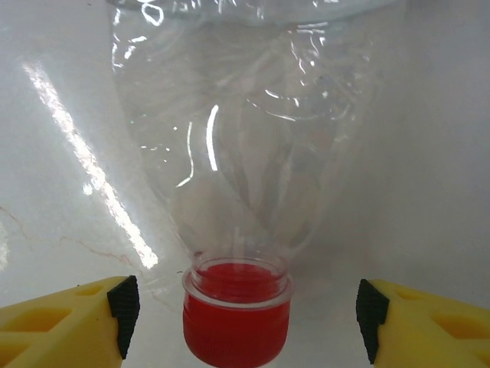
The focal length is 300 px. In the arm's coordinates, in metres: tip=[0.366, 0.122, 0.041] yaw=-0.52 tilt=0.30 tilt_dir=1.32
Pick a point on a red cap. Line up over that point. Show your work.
Red cap: pixel (230, 335)
Where the gripper would land: (247, 291)
Offset right in the image ≈ -0.003 m
Offset up in the image ≈ -0.002 m
Image right, in the arm's axes = (cos(yaw), sin(yaw)) = (cos(-0.52), sin(-0.52)) = (0.868, -0.497)
Image up, in the arm's axes = (-sin(yaw), cos(yaw)) = (0.497, 0.868)
Move = offset right * image right + offset up * image up = -0.003 * (0.868, -0.497) + (-0.002) * (0.497, 0.868) = (-0.004, 0.000) m
Goal = tip + move = (0.366, 0.122) + (-0.004, 0.000) = (0.362, 0.122) m
Length of the move = sqrt((-0.004)^2 + 0.000^2) = 0.004 m
Lined up before the move (within 0.02 m)? 0.004 < 0.02, so yes
